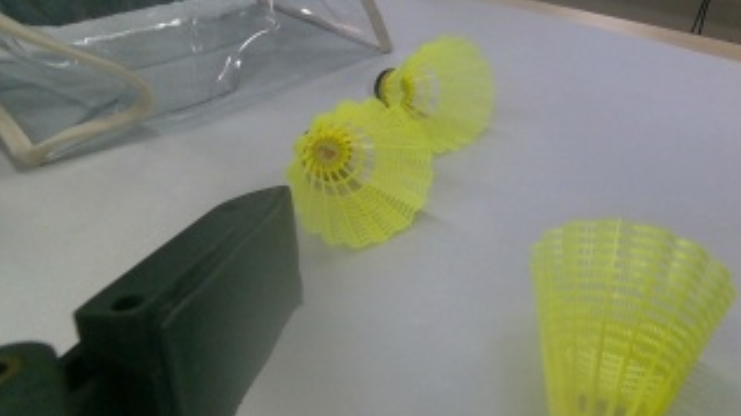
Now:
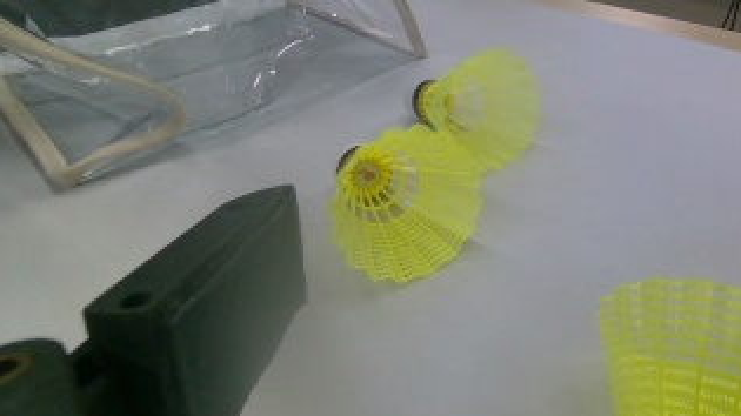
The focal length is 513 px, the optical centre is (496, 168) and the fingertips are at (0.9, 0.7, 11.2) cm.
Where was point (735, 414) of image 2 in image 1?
[635, 336]
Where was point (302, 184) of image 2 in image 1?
[268, 164]
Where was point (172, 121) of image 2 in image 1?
[139, 105]
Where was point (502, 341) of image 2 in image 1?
[448, 298]
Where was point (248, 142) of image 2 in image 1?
[214, 126]
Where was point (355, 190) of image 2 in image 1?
[315, 166]
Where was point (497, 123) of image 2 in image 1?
[455, 109]
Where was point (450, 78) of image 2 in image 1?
[409, 66]
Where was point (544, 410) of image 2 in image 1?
[484, 354]
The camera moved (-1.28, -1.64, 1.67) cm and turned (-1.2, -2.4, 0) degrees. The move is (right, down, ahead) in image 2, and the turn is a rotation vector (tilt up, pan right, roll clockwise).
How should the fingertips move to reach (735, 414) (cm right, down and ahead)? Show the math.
In image 1: (635, 336)
Lens distortion: small
Corrected for the turn = (635, 336) rotated by (1.2, 2.4, 0) degrees = (657, 326)
Disparity in y = 326 - 414 = -88 px
Pixels from centre = 326 - 168 = 158 px
Depth = (focal length * move down - pixels from centre * move ahead) / disparity = (513 * (-1.64) - 158 * 1.67) / (-88) = (-841.32 - 263.86) / (-88) = -1105.18 / (-88) = 12.6 cm
Right of the camera = (x - centre x) * depth / focal length = (735 - 496) * 12.6 / 513 = 5.9 cm
Down from the camera = (y - centre y) * depth / focal length = (414 - 168) * 12.6 / 513 = 6.0 cm
Offset = (right, down, depth) - fingertips = (5.9, 6.0, 12.6) - (0.9, 0.7, 11.2) = (5.0, 5.3, 1.4) cm
Is that point where the fingertips would close? no
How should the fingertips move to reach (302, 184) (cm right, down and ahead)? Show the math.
In image 1: (268, 164)
Lens distortion: small
Corrected for the turn = (268, 164) rotated by (1.2, 2.4, 0) degrees = (293, 153)
Disparity in y = 153 - 184 = -31 px
Pixels from centre = 153 - 168 = -15 px
Depth = (focal length * move down - pixels from centre * move ahead) / disparity = (513 * (-1.64) - (-15) * 1.67) / (-31) = (-841.32 - (-25.05)) / (-31) = -816.27 / (-31) = 26.3 cm
Right of the camera = (x - centre x) * depth / focal length = (302 - 496) * 26.3 / 513 = -9.9 cm
Down from the camera = (y - centre y) * depth / focal length = (184 - 168) * 26.3 / 513 = 0.8 cm
Offset = (right, down, depth) - fingertips = (-9.9, 0.8, 26.3) - (0.9, 0.7, 11.2) = (-10.8, 0.1, 15.1) cm
Is that point where the fingertips would close? no
